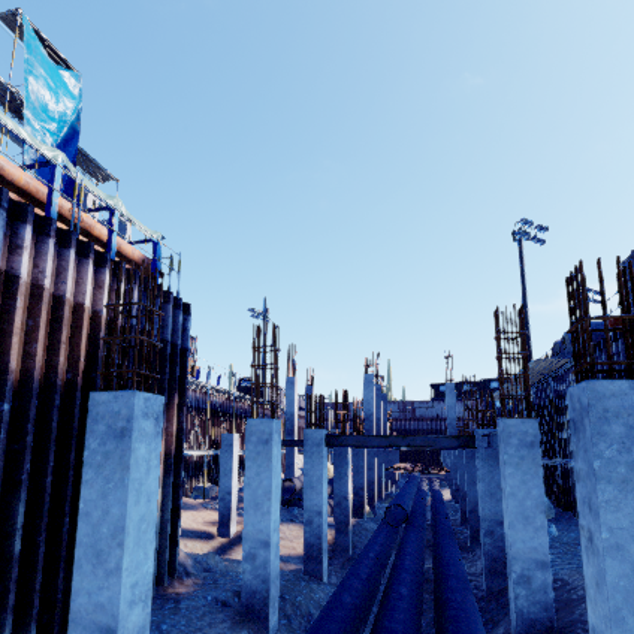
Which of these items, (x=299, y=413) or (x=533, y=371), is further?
(x=299, y=413)

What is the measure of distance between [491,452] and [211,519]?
13.3 metres

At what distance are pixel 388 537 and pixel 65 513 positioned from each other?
824 cm

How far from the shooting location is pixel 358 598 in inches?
281

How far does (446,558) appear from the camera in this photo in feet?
32.3

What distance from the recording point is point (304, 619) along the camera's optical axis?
437 inches

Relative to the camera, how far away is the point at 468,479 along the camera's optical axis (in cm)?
1783

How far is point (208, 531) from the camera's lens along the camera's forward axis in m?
19.5

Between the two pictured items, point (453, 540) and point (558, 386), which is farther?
point (558, 386)

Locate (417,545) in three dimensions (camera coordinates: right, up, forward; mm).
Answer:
(2440, -5633, 11458)

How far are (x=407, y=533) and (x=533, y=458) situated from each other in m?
5.63

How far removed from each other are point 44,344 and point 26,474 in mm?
2128

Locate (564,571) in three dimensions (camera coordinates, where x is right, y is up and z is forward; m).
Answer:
(5.84, -6.11, 11.30)

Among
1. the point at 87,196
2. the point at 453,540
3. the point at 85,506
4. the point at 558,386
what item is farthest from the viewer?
the point at 87,196

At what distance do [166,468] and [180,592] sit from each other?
9.20 ft

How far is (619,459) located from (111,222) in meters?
10.5

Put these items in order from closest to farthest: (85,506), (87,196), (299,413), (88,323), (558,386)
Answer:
(85,506)
(88,323)
(558,386)
(87,196)
(299,413)

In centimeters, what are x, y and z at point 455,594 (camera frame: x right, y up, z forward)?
(215, -439, 733)

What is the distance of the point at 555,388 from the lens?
22.8 m

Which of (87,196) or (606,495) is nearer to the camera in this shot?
(606,495)

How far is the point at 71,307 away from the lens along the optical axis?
844 centimetres

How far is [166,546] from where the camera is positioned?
1056 cm

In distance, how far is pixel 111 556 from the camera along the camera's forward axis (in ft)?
15.4
